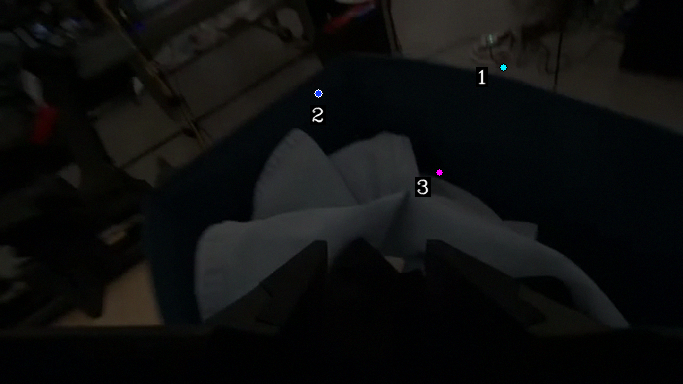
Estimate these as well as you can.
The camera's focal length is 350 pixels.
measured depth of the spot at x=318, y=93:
37.1 centimetres.
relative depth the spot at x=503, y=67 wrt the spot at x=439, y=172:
147.3 centimetres.
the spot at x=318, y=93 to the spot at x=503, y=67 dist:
181.9 centimetres.
